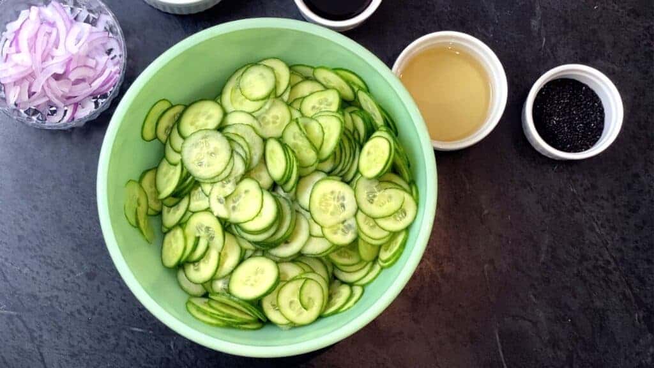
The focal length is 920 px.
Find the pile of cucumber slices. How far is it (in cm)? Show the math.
Location: (275, 193)
Edge pixels: (150, 241), (401, 149)
Apparent size = sqrt((401 - 150)^2 + (241 - 149)^2) = 267 px
Physical size ≈ 19.5 cm
Depth = focal length * physical size / apparent size = 920 * 19.5 / 267 = 67.2 cm
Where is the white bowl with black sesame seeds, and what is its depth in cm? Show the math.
Location: (600, 92)
Edge pixels: (524, 133), (617, 92)
Apparent size = sqrt((617 - 524)^2 + (133 - 92)^2) = 102 px
Physical size ≈ 8.5 cm
Depth = focal length * physical size / apparent size = 920 * 8.5 / 102 = 76.7 cm
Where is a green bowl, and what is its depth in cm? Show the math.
Location: (207, 81)
Edge pixels: (225, 351), (270, 18)
Apparent size = sqrt((270 - 225)^2 + (351 - 18)^2) = 336 px
Physical size ≈ 24.2 cm
Depth = focal length * physical size / apparent size = 920 * 24.2 / 336 = 66.3 cm
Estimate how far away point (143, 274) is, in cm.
66.0
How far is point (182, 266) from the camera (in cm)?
68.6
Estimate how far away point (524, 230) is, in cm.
78.2
